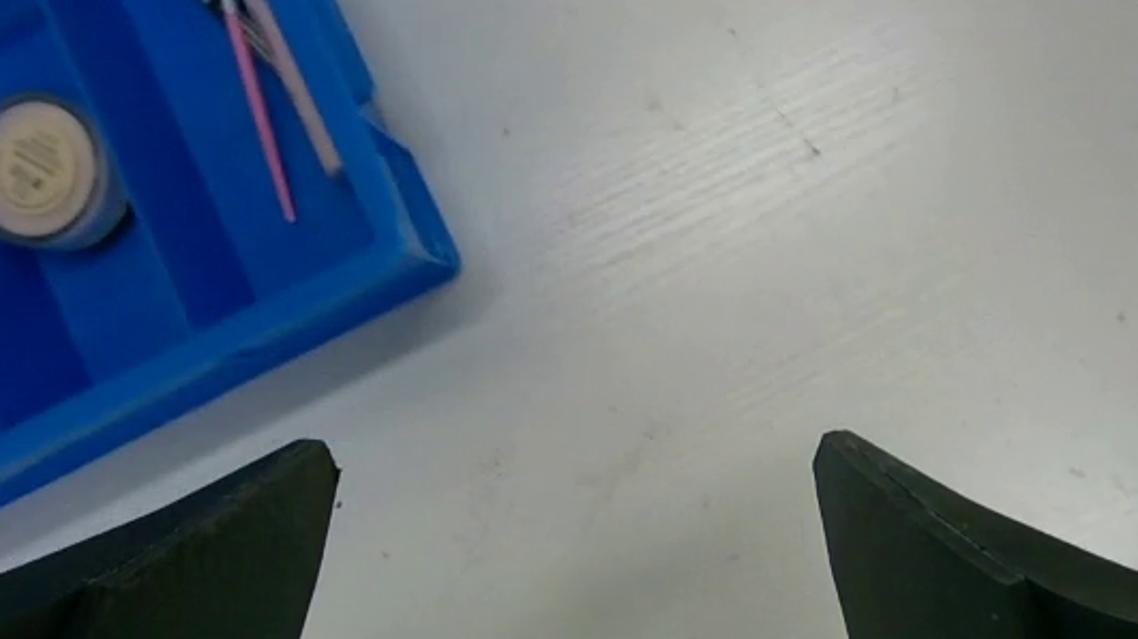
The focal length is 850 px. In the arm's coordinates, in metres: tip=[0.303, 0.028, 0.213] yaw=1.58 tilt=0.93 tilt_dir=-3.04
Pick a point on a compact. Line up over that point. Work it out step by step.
Compact: at (39, 168)
Where the gripper would land: (649, 414)
Gap right in the image: about -0.236 m
Gap up in the image: about 0.098 m
Image right, in the arm's axes = (cos(yaw), sin(yaw)) = (cos(1.58), sin(1.58)) = (-0.009, 1.000)
Image up, in the arm's axes = (-sin(yaw), cos(yaw)) = (-1.000, -0.009)
Move = gap right * image right + gap up * image up = -0.236 * (-0.009, 1.000) + 0.098 * (-1.000, -0.009) = (-0.096, -0.237) m
Goal = tip + move = (0.303, 0.028) + (-0.096, -0.237) = (0.207, -0.209) m
Length of the move = sqrt((-0.096)^2 + (-0.237)^2) = 0.256 m
Already lined up (within 0.02 m)? 0.256 >= 0.02, so no
